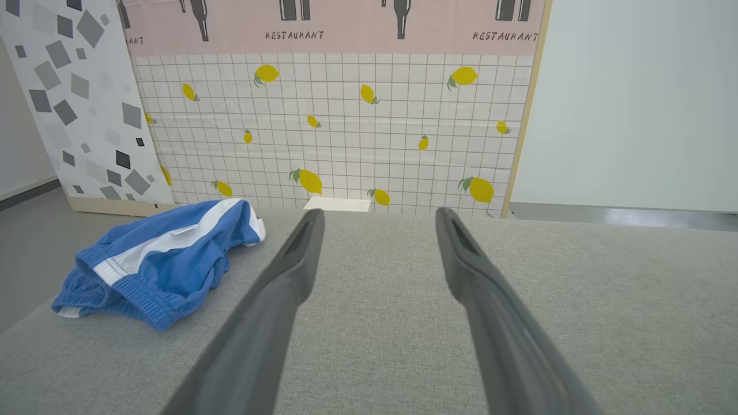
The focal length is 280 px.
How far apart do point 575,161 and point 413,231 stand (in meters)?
0.96

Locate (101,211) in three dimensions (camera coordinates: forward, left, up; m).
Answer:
(1.227, 1.169, -0.061)

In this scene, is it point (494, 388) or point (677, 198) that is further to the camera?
point (677, 198)

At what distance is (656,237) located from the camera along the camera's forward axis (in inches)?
16.13

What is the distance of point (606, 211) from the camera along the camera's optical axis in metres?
1.10

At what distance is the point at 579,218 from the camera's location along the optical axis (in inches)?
44.05

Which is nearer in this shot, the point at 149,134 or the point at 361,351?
the point at 361,351

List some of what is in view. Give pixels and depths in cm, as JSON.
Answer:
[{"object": "gathered elastic waistband", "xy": [135, 289], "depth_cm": 24.7}]

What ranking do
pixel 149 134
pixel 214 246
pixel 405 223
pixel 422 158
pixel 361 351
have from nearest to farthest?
pixel 361 351 → pixel 214 246 → pixel 405 223 → pixel 422 158 → pixel 149 134

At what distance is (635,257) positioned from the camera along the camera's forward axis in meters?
0.36

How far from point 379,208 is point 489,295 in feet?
3.13

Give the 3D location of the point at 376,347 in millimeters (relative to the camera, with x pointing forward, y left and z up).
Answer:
(243, -10, -130)

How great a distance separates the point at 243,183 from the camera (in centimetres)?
106.6

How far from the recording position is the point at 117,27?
86.9 cm

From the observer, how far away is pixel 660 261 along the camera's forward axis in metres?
0.35

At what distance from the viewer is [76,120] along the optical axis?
1.03 m

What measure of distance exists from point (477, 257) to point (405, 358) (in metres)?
0.18

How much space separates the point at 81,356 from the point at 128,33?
1.05 metres
